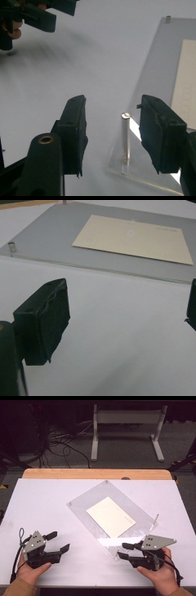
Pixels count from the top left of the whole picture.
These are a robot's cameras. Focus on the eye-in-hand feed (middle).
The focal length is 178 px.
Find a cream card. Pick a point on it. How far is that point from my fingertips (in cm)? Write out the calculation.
Where the fingertips would meet: pixel (125, 290), depth ≈ 10.8 cm
Cream card: pixel (136, 238), depth ≈ 30.9 cm
Forward = object depth − fingertip depth = 30.9 − 10.8 = 20.1 cm
Right of the fingertips ≈ 2.8 cm
Down from the fingertips ≈ -9.9 cm
Distance = √(forward² + right² + down²) = √(20.1² + 2.8² + (-9.9)²) = 22.6 cm
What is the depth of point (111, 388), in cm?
12.7
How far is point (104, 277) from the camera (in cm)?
22.1
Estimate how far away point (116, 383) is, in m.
0.130
